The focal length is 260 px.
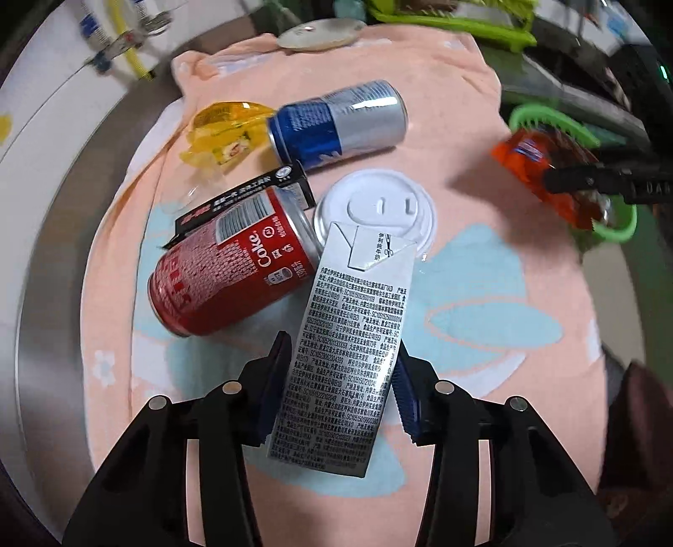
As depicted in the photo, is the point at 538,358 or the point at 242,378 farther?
the point at 538,358

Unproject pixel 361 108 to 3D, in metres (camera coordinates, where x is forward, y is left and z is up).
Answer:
(0.171, -0.018, 0.126)

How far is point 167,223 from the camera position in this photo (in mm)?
236

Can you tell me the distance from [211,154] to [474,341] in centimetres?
26.6

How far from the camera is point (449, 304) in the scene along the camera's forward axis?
0.163 m

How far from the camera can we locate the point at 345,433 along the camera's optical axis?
0.275 feet

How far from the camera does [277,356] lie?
9.2 cm

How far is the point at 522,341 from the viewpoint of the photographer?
14.4cm

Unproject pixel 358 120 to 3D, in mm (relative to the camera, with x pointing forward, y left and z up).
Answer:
(176, -15, 117)

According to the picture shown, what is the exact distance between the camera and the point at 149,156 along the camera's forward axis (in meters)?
0.255

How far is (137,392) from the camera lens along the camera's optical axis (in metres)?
0.168

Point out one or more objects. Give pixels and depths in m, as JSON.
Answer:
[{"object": "milk carton", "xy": [349, 336], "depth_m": 0.098}]

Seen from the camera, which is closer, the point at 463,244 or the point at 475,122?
the point at 463,244

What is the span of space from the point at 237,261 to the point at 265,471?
14.3 cm

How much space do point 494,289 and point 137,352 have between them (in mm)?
309

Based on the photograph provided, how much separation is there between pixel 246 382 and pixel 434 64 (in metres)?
0.448

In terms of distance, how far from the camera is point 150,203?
25.3cm

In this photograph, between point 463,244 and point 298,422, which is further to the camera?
point 463,244
